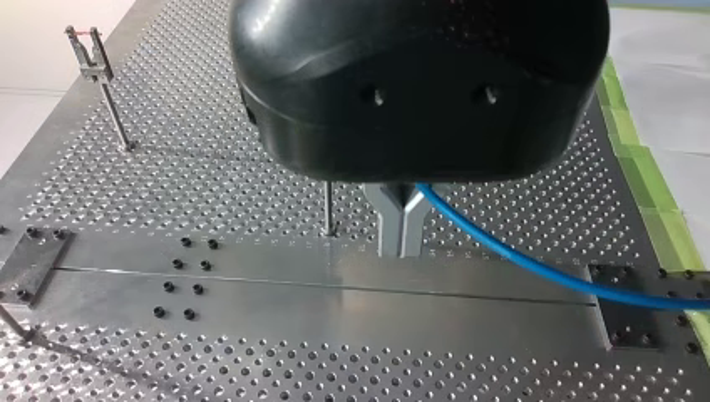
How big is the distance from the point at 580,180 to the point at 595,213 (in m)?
0.058

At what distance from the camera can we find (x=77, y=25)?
162.0cm

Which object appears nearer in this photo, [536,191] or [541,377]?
[541,377]

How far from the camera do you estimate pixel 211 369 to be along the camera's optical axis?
474 millimetres

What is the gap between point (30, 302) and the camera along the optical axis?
51.4cm

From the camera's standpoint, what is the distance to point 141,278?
54.0cm

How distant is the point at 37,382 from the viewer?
461 mm

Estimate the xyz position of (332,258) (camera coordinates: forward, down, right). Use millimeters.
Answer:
(565, 47, -32)

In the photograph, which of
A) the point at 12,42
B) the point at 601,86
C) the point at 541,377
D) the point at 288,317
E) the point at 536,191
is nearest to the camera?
the point at 541,377

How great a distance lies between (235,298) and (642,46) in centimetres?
81.7

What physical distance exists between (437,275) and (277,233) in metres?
0.189

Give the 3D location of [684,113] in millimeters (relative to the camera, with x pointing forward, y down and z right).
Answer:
(771, -157, 488)

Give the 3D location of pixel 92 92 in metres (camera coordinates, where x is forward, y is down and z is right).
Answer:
(0.756, -0.183, -0.396)

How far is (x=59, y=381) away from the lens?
0.463 meters

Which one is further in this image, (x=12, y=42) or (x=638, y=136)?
(x=12, y=42)

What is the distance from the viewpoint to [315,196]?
62.7 cm

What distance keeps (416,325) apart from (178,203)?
0.320 metres

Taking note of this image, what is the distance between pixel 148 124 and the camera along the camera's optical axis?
71.1 centimetres

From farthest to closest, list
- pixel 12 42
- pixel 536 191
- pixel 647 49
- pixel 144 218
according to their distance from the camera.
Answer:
pixel 12 42 > pixel 647 49 > pixel 536 191 > pixel 144 218

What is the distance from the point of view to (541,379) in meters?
0.475

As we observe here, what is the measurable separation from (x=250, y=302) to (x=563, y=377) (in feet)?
1.027

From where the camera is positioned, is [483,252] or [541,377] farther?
[483,252]

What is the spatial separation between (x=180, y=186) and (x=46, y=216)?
0.497 ft
